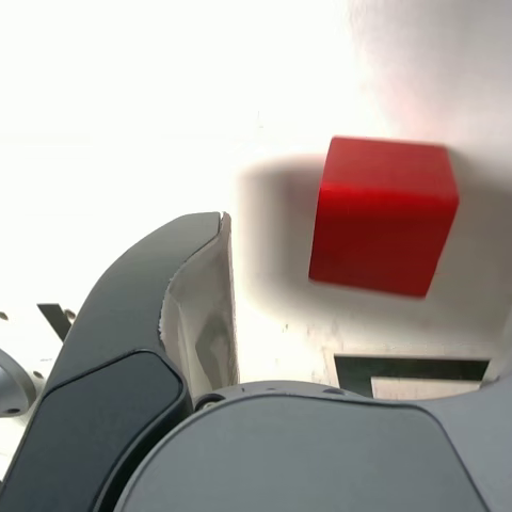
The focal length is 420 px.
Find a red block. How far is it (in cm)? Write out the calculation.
Pixel: (389, 197)
Edges: (318, 204), (451, 225)
Size in pixels = sqrt((451 - 318)^2 + (225 - 204)^2) = 135 px
Real size ≈ 3.7 cm
Depth = focal length * real size / size in pixels = 420 * 3.7 / 135 = 11.5 cm
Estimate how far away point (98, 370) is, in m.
0.072
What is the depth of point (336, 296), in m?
0.205
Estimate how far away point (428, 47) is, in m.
0.134
